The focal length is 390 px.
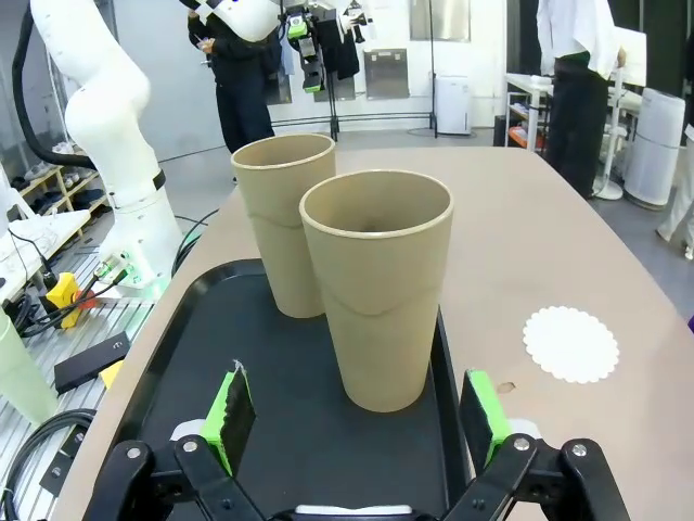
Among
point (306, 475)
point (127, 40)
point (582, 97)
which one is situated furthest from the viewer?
point (127, 40)

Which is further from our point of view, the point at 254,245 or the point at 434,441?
the point at 254,245

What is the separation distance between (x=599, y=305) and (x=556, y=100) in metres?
1.968

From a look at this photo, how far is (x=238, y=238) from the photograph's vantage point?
517 millimetres

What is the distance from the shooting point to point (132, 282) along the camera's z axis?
2.152 feet

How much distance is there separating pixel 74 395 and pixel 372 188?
0.547 meters

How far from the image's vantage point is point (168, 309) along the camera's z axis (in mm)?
391

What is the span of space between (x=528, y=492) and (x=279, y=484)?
19.4 cm

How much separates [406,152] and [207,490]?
74.2cm

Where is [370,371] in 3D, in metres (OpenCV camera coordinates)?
(0.012, 0.065, 0.250)

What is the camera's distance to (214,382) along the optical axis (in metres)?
0.311

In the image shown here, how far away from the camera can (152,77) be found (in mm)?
3333

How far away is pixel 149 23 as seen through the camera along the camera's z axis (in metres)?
3.005

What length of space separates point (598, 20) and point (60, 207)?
11.966ft

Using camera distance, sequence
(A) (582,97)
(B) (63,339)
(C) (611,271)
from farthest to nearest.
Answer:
1. (A) (582,97)
2. (B) (63,339)
3. (C) (611,271)

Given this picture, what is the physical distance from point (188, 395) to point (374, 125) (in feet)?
12.902

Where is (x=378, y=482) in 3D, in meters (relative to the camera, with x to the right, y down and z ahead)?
(0.017, 0.138, 0.233)

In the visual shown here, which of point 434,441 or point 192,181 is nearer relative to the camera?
point 434,441

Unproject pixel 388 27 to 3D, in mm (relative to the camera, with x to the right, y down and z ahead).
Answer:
(346, -2319, 3252)

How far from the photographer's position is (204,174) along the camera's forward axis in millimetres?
3293

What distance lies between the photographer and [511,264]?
16.77 inches

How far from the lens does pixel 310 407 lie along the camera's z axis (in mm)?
287

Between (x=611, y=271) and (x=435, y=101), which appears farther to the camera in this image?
(x=435, y=101)
